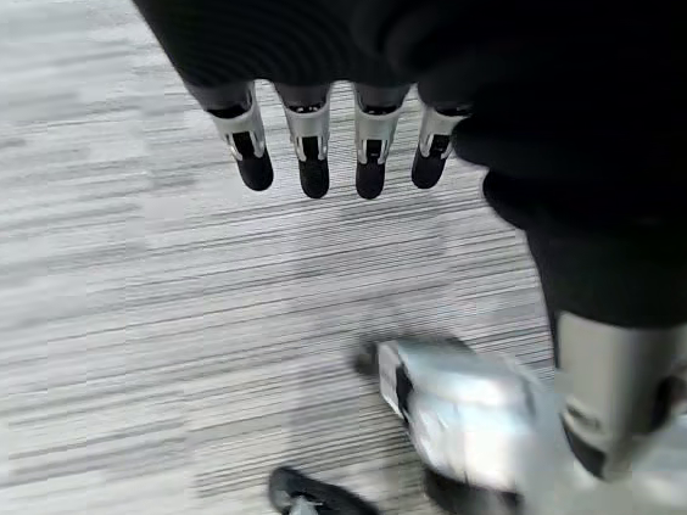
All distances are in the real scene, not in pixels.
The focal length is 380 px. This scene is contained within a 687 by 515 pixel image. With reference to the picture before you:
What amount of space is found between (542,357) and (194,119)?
68.8cm

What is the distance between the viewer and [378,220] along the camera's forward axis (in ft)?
2.067

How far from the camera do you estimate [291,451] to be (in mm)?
590

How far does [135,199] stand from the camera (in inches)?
25.31

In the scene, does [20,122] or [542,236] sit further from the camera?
[20,122]

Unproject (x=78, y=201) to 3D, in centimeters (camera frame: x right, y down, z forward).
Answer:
(-42.1, -8.8, 64.6)

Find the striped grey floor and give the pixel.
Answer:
(116, 331)

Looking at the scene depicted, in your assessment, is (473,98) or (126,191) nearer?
(473,98)

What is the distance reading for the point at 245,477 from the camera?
1.929 feet

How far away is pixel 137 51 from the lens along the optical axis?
675 mm

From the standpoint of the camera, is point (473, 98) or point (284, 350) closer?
point (473, 98)

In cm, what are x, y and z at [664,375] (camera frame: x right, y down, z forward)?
(5.7, 2.1, 6.3)

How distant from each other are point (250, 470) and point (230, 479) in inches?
1.29

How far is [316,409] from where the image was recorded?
0.597m

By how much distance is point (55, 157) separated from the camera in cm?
65.6

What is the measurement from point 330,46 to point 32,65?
32.71 inches

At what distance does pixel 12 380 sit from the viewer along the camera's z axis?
617mm

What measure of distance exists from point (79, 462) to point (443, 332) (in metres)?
0.603
